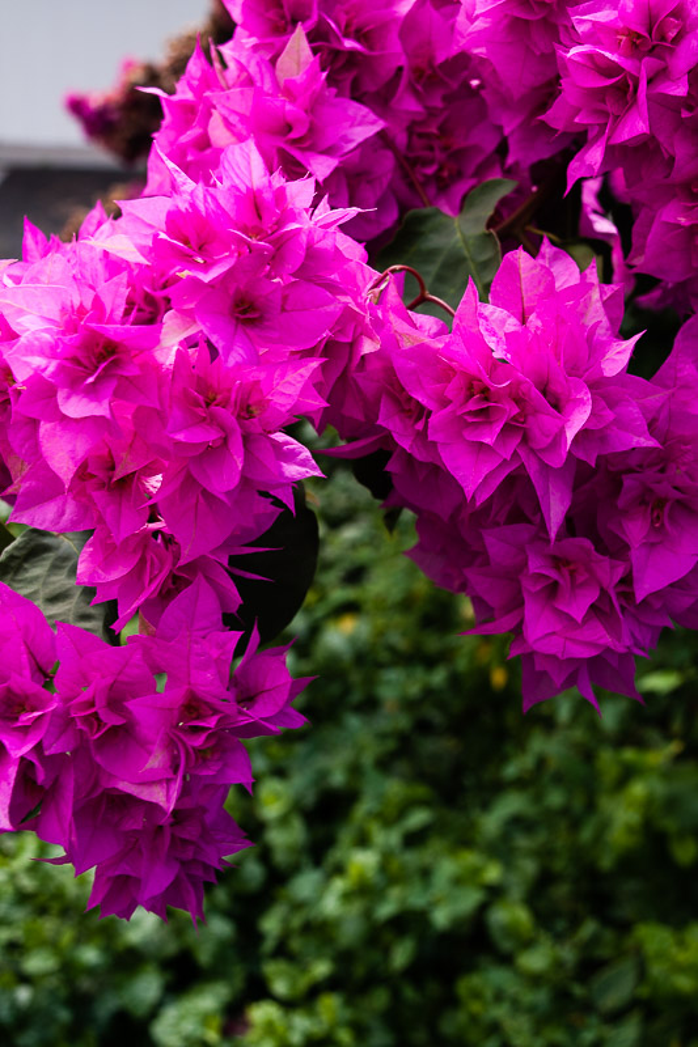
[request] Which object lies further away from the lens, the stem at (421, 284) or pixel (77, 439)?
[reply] stem at (421, 284)
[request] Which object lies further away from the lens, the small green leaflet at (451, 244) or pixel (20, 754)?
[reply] small green leaflet at (451, 244)
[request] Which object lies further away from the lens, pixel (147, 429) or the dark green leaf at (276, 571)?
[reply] dark green leaf at (276, 571)
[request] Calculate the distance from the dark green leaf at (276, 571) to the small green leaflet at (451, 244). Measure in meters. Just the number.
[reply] 0.149
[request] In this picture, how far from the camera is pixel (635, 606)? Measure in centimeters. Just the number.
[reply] 56.5
